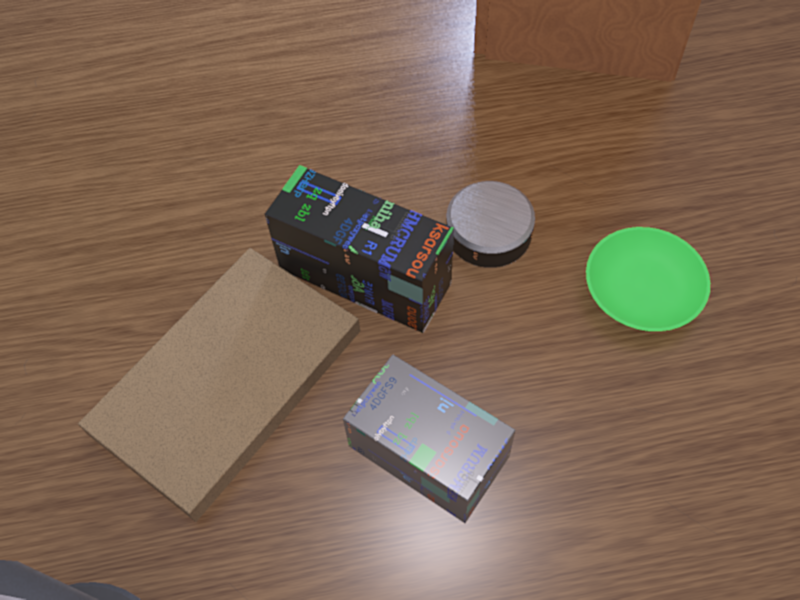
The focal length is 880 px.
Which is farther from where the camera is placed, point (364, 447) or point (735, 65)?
point (735, 65)

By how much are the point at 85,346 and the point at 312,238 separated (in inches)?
9.64

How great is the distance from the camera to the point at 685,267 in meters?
0.83

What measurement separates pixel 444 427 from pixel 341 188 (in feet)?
0.78

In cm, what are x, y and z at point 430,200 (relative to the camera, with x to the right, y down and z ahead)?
(3.1, -10.2, 89.5)

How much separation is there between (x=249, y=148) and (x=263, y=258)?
162mm

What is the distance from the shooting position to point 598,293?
32.24 inches

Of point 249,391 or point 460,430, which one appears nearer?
point 460,430

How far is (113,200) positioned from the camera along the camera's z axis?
907 mm

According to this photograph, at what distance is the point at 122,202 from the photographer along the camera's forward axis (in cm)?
90.5

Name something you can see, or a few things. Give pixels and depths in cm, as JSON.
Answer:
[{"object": "box", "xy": [221, 382], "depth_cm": 77.1}]

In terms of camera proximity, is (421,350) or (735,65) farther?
(735,65)

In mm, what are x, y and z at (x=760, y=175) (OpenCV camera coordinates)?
(370, -128, 899)

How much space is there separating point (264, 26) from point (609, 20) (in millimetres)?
396

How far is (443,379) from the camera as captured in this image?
2.605 feet

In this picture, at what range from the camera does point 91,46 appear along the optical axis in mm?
1021

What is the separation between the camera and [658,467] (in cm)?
74.7

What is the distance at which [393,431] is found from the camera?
0.70m
